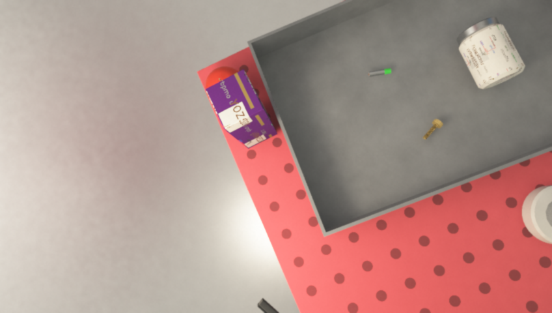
> Between the bolt near x=436, y=124 and the box near x=241, y=109, what's closest to the camera?
the box
> Determine whether the surface at x=127, y=64 or the surface at x=477, y=255 is closer to the camera.
the surface at x=477, y=255
> What depth does the camera see the surface at x=472, y=114 at?
681 millimeters
> Less than 800 millimeters from the camera: is that where the jar near x=489, y=53 is?
yep
> How far into the scene is the battery near x=379, y=72, counting from the camera?
704 millimeters
